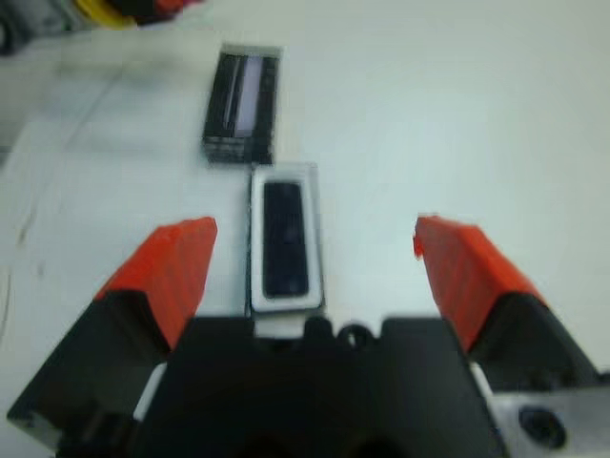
What would you say the width of the box at (255, 250) is?
4.6 cm

Compare the depth of the lid at (243, 104) and the box at (255, 250); which is closer to the camera?
The box

